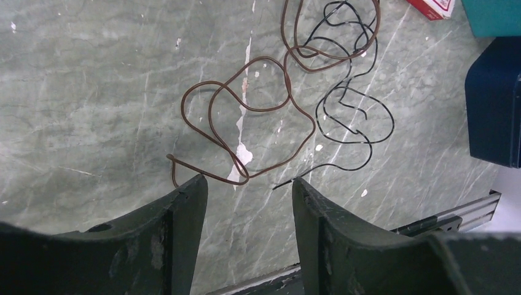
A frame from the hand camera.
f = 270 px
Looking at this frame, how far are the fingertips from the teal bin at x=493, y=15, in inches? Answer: 13.3 in.
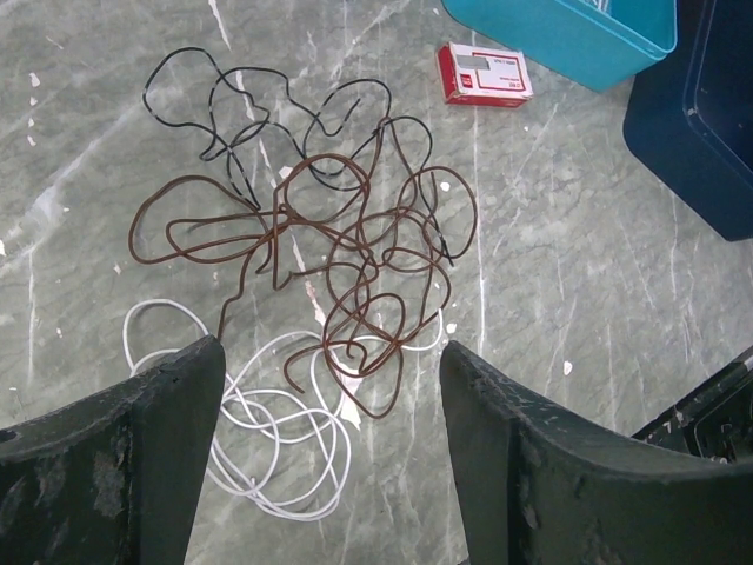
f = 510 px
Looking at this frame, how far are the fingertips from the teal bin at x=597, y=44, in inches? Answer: 14.0 in.
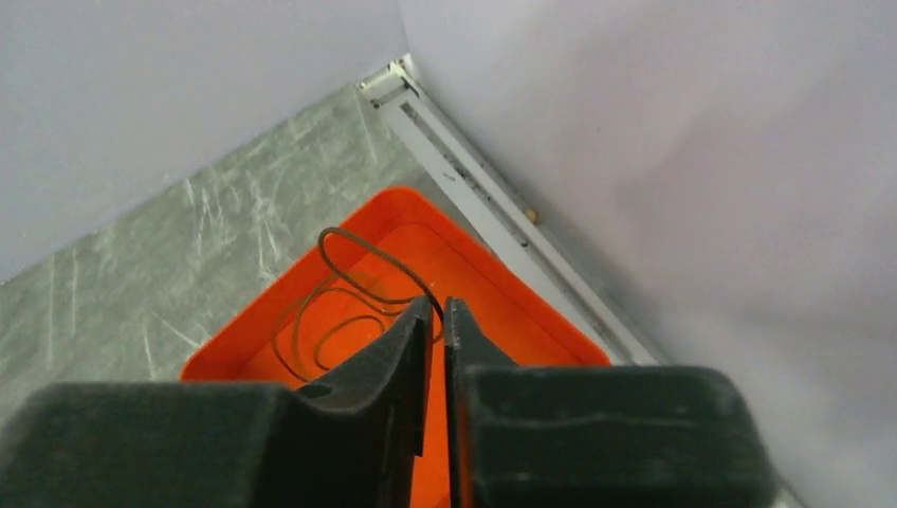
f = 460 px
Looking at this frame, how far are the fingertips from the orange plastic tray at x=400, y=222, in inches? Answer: 7.8 in.
